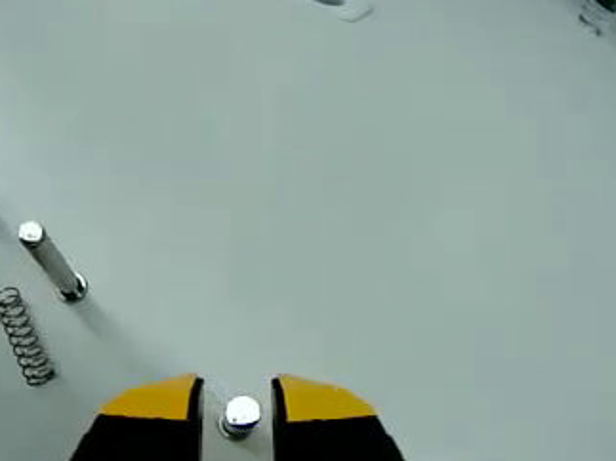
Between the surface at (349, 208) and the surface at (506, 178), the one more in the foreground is the surface at (349, 208).
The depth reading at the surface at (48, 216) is 19.6 centimeters.
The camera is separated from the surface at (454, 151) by 28.1 centimeters.
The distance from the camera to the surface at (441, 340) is 20.3 centimeters.
